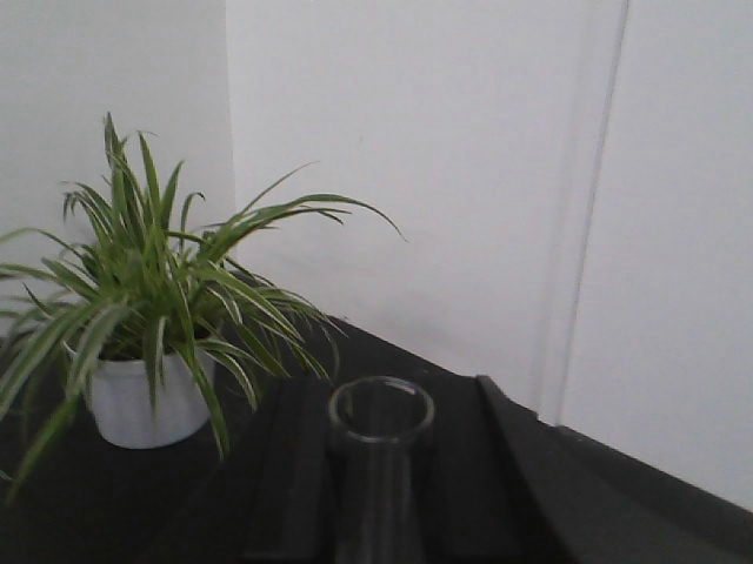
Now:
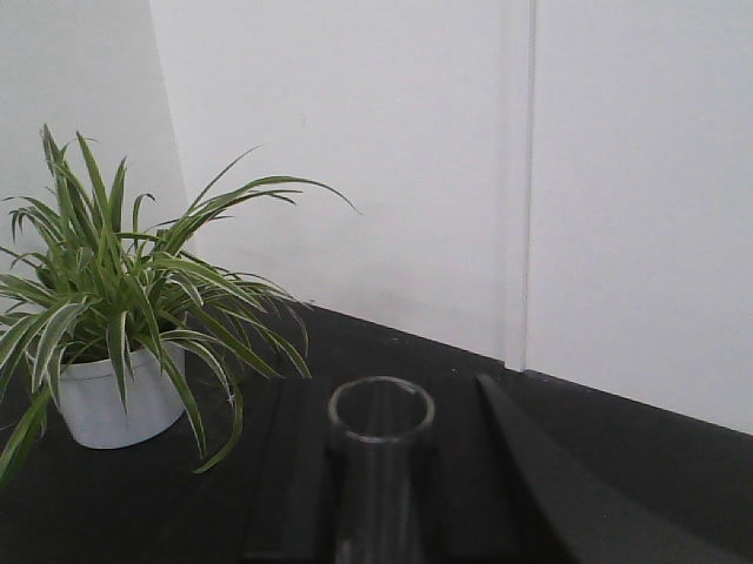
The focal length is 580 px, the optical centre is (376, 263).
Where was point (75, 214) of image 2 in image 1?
[127, 208]
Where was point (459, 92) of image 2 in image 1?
[524, 131]
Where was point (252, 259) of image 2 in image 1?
[292, 270]
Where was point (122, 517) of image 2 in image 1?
[135, 523]
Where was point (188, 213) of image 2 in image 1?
[237, 219]
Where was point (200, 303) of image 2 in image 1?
[237, 315]
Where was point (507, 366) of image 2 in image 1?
[541, 418]
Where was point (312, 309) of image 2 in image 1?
[345, 332]
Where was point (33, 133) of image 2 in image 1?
[96, 120]
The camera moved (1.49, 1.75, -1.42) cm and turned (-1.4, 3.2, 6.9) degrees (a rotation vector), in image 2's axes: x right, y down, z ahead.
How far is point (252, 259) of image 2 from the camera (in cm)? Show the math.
Same point in image 1: (292, 270)
Lens distortion: small
Without the rotation = (292, 270) rotated by (1.4, -3.2, -6.9) degrees = (259, 268)
Parallax in y = 268 - 259 = 9 px, too small to triangulate
Estimated depth ≈ 110.4 cm
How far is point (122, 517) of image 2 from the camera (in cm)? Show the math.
Same point in image 1: (135, 523)
Lens distortion: small
Without the rotation = (135, 523) rotated by (1.4, -3.2, -6.9) degrees = (132, 541)
Parallax in y = 541 - 517 = 24 px
Pixels from centre = 541 - 263 = 278 px
Depth = (focal length × move down - pixels from centre × move ahead) / parallax = (580 × 1.75 - 278 × (-1.42)) / 24 = (1015 - (-394.76)) / 24 = 1409.76 / 24 = 58.7 cm
